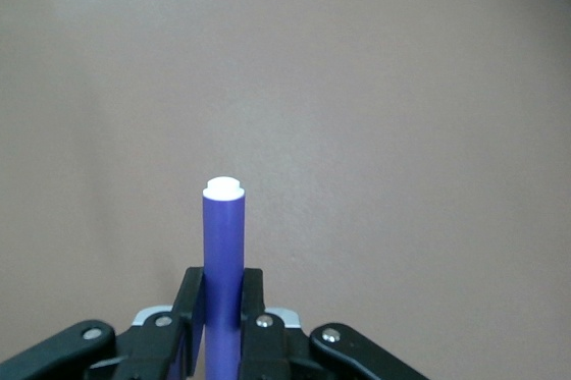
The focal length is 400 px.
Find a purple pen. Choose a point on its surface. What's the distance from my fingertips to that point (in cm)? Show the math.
Where the fingertips would meet: at (223, 293), depth ≈ 16.4 cm
Purple pen: at (222, 193), depth ≈ 14.0 cm
Forward = object depth - fingertip depth = 14.0 - 16.4 = -2.4 cm
Right of the fingertips ≈ 0.1 cm
Down from the fingertips ≈ -4.5 cm
Distance = √(forward² + right² + down²) = √((-2.4)² + 0.1² + (-4.5)²) = 5.1 cm
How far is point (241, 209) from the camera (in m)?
0.14
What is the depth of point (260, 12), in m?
0.40
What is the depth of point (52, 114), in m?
0.36
